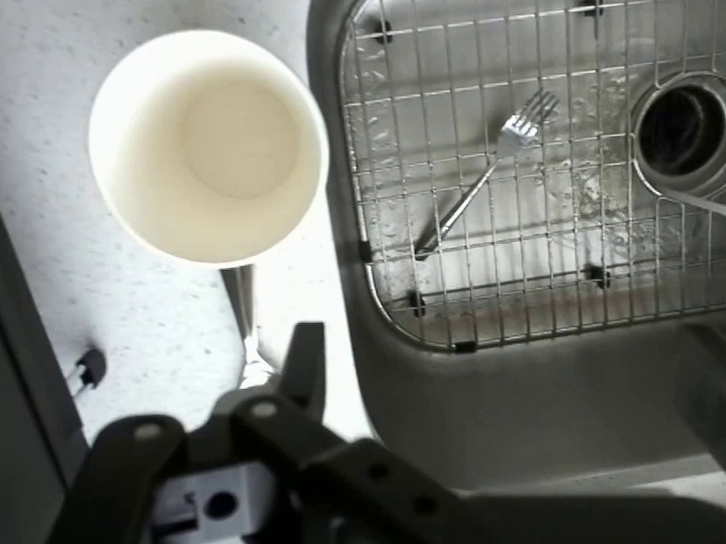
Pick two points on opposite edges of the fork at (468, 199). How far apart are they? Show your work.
Real size ≈ 18.9 cm
Opposite edges: (423, 259), (549, 92)
Size in the image = sqrt((549 - 423)^2 + (259 - 92)^2) = 209 px
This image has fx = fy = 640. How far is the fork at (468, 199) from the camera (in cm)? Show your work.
Depth = focal length * real size / size in the image = 640 * 18.9 / 209 = 57.9 cm
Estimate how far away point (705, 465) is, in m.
0.465
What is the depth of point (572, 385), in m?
0.589
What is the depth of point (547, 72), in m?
0.586
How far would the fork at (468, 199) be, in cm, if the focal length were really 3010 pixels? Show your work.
Depth = focal length * real size / size in the image = 3010 * 18.9 / 209 = 272.2 cm
